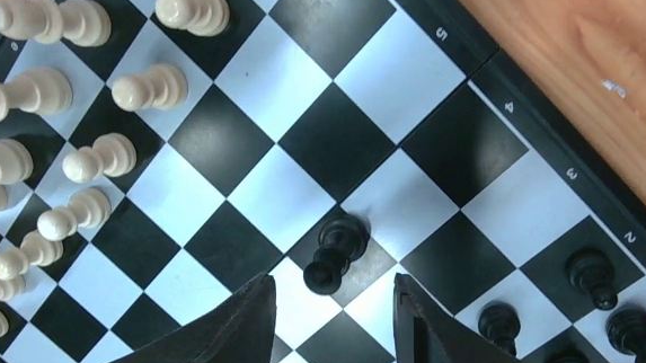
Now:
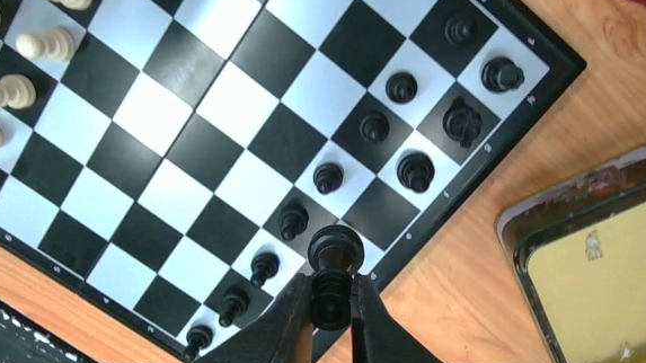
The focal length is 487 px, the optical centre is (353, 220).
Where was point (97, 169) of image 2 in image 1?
[120, 334]
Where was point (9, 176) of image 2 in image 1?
[28, 323]
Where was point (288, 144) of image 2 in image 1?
[345, 353]
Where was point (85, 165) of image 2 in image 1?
[109, 329]
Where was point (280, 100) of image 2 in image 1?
[343, 308]
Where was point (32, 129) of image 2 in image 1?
[56, 282]
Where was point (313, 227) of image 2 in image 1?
out of view
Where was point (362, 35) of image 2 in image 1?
[460, 256]
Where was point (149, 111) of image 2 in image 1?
[187, 290]
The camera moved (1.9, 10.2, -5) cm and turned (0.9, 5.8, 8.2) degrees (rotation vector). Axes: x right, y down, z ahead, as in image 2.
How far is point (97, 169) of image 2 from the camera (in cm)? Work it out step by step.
Match in image 1: (120, 334)
Lens distortion: small
Without the rotation = (120, 334) rotated by (-0.9, -5.8, -8.2) degrees = (76, 386)
Disparity in y = 386 - 169 = 217 px
Pixels from centre = 386 - 220 = 166 px
Depth = (focal length × move down - pixels from centre × move ahead) / disparity = (487 × 10.2 - 166 × (-5)) / 217 = (4967.4 - (-830)) / 217 = 5797.4 / 217 = 26.7 cm
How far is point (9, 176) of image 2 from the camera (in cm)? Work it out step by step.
Match in image 1: (28, 323)
Lens distortion: small
Without the rotation = (28, 323) rotated by (-0.9, -5.8, -8.2) degrees = (-29, 392)
Disparity in y = 392 - 176 = 216 px
Pixels from centre = 392 - 220 = 172 px
Depth = (focal length × move down - pixels from centre × move ahead) / disparity = (487 × 10.2 - 172 × (-5)) / 216 = (4967.4 - (-860)) / 216 = 5827.4 / 216 = 27.0 cm
